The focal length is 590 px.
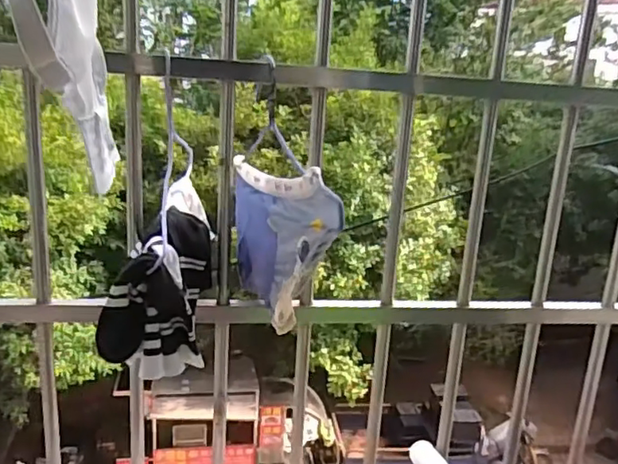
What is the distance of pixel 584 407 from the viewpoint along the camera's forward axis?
0.946m

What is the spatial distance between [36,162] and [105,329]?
0.230 m

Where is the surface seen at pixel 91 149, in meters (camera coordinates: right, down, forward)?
(-0.179, -0.067, 0.488)

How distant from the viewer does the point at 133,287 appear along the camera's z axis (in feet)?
2.092

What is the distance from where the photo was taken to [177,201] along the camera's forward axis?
2.748ft

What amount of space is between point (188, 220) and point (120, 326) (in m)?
0.190

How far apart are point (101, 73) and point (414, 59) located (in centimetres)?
41.6

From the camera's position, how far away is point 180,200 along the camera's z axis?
84.1cm

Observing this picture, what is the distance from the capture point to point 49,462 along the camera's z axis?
0.802 meters

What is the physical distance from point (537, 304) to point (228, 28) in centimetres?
58.6

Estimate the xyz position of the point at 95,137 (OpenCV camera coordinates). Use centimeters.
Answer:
(-17.6, -7.7, 48.7)

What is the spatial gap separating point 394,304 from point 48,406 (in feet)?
1.642

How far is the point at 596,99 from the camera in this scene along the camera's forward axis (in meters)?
0.821

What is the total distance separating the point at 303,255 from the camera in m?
0.666

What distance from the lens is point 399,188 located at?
2.635ft

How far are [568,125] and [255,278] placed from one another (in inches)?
18.82

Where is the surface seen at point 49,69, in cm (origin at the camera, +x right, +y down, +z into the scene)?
(-16.6, -10.3, 38.3)

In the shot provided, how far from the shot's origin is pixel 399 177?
2.638 ft
